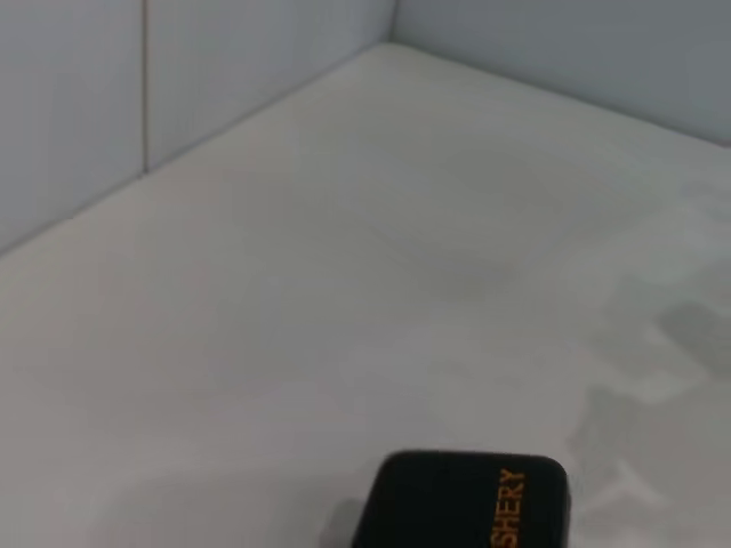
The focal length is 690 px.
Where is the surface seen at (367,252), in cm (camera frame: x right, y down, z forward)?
(0.5, -1.4, 38.6)

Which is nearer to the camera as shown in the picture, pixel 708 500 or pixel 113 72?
pixel 708 500

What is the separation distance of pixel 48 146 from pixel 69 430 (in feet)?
0.472

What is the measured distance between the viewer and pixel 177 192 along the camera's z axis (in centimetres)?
39.9

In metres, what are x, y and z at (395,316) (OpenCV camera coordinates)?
(0.019, 0.020, 0.346)

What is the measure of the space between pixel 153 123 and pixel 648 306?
29.8cm

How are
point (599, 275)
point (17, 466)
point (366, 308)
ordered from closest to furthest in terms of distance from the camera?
point (17, 466)
point (366, 308)
point (599, 275)

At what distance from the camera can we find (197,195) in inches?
15.75

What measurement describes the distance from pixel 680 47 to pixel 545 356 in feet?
1.316

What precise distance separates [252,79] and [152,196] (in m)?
0.137

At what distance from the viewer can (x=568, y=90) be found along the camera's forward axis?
0.660 meters

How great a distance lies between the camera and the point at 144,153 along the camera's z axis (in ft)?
1.319

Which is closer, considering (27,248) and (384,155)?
(27,248)

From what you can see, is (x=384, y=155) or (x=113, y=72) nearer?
(x=113, y=72)

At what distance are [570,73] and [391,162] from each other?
0.881 ft

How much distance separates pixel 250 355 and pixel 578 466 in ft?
0.480

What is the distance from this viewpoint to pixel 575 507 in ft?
0.900

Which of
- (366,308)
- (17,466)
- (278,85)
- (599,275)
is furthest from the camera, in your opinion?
(278,85)

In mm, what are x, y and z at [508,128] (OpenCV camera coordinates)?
(123, -122, 571)

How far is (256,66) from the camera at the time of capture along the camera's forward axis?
1.578ft

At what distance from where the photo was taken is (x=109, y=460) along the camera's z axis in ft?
0.827

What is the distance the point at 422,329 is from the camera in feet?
1.123

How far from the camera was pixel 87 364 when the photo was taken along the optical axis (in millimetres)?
285
